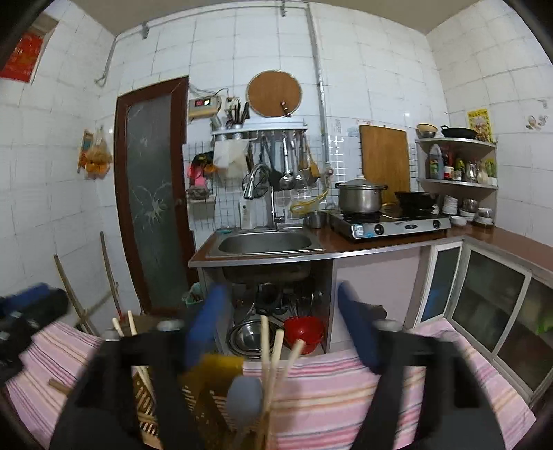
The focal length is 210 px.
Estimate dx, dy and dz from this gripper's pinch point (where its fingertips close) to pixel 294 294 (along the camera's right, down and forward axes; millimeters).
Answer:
(106, 383, 1164)

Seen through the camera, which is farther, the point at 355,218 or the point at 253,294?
the point at 253,294

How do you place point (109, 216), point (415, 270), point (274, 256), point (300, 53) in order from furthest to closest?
point (109, 216)
point (300, 53)
point (415, 270)
point (274, 256)

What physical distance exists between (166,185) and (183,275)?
2.215 ft

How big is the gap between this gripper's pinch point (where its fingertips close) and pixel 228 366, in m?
0.096

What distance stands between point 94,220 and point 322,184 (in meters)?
1.801

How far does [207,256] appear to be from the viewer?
879mm

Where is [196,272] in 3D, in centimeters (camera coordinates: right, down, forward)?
(-60.0, 33.1, 147.9)

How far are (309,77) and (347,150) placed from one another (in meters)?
0.606

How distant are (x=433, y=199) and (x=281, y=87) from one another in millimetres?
1198

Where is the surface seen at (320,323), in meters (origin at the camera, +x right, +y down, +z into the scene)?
(0.240, 0.537, 1.088)

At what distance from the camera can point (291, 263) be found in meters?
0.950

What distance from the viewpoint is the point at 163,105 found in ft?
3.920

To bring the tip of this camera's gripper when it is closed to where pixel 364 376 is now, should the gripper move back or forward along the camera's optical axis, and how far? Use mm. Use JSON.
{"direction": "forward", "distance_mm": 128}

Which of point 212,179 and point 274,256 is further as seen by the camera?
point 212,179

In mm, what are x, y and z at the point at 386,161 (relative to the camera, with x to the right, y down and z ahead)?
(798, -477, 1352)

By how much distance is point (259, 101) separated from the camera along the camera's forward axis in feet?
3.996

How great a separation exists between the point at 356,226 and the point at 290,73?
1118 millimetres

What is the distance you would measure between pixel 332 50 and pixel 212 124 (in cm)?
109.1

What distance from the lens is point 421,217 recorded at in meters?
1.026

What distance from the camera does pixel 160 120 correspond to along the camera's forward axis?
1221 mm

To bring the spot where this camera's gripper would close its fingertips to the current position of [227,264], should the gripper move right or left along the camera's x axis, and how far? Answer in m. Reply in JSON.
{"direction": "left", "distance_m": 0.199}

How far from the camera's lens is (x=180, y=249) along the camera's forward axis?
1.434 metres

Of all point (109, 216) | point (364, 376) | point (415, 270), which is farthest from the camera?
point (109, 216)

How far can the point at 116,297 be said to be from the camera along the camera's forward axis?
4.643ft

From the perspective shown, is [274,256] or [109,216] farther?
[109,216]

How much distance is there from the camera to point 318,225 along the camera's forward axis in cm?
129.2
